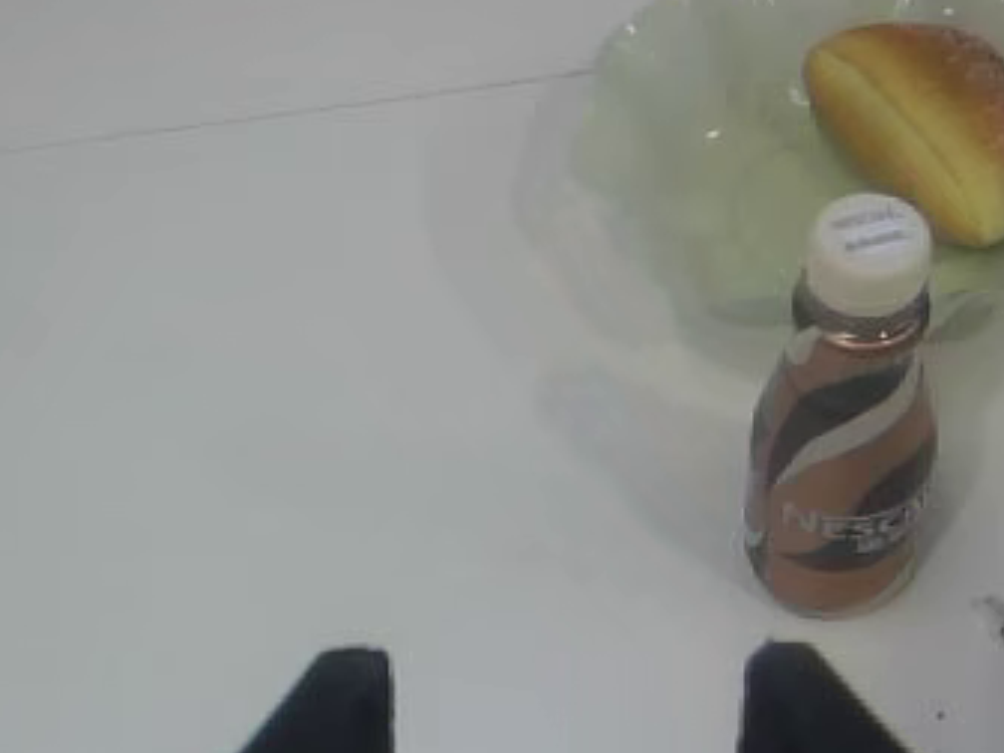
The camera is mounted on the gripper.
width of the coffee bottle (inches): 1.9
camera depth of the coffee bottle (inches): 16.3
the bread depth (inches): 22.3
